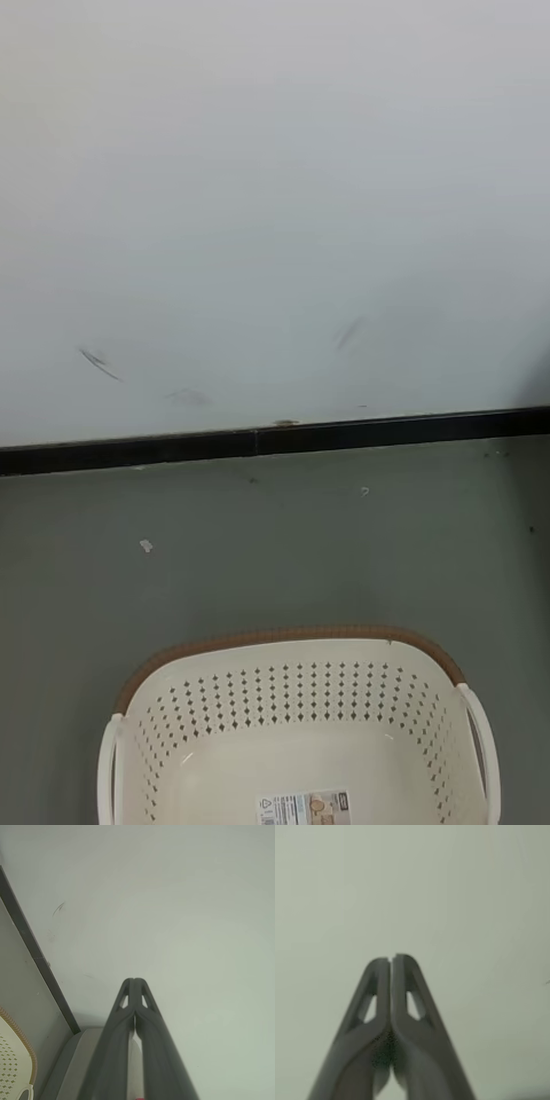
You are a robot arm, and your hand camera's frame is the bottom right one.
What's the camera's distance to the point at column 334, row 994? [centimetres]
It's about 69.9 centimetres away.
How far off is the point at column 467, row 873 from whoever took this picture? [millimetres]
That's 600 millimetres.
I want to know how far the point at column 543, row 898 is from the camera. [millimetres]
Roughly 645 millimetres from the viewpoint.
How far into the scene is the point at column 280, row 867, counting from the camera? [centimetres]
It's about 55.0 centimetres away.
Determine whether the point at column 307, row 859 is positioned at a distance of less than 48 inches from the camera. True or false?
true
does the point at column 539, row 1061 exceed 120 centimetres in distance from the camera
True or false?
false
